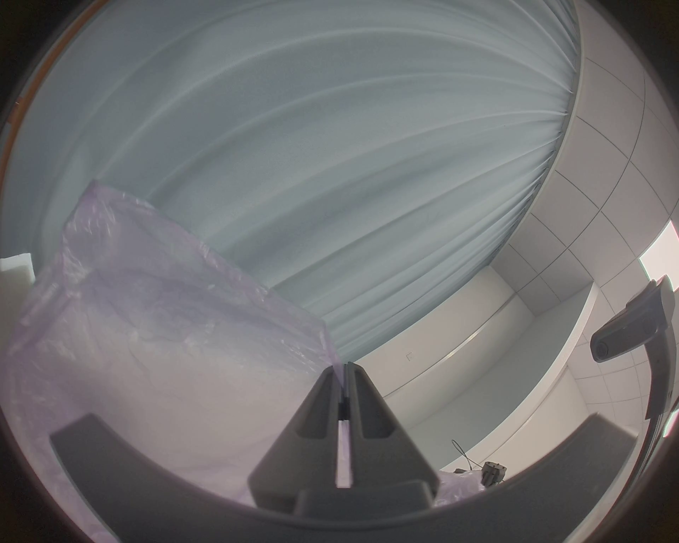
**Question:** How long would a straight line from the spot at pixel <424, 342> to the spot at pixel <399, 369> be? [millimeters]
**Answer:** Approximately 422 millimeters.

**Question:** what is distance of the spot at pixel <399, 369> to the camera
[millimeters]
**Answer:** The camera is 1888 millimeters from the spot at pixel <399, 369>.

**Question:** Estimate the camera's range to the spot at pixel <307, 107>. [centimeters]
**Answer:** Its depth is about 23 centimeters.

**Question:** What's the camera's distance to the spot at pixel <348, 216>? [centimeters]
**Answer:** 42 centimeters from the camera.

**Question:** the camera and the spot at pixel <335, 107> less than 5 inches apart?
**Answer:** no

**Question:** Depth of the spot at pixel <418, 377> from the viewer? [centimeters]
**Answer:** 184 centimeters or so.

